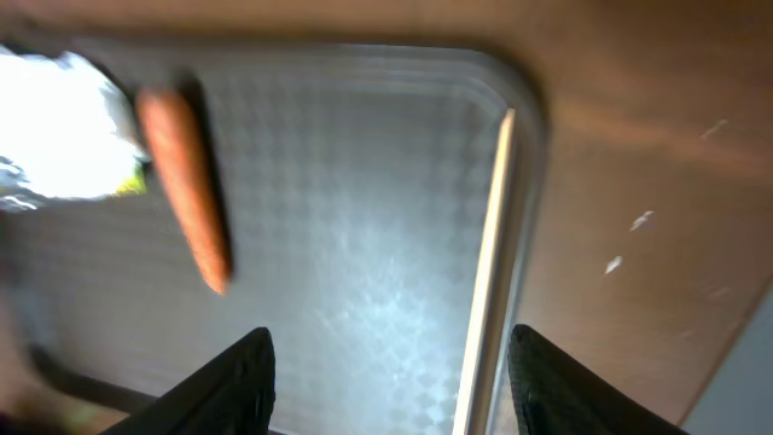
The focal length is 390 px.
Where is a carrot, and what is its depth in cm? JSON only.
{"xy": [167, 120], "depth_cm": 22.6}
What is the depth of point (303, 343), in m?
0.280
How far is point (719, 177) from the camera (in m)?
0.190
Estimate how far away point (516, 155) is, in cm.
20.6
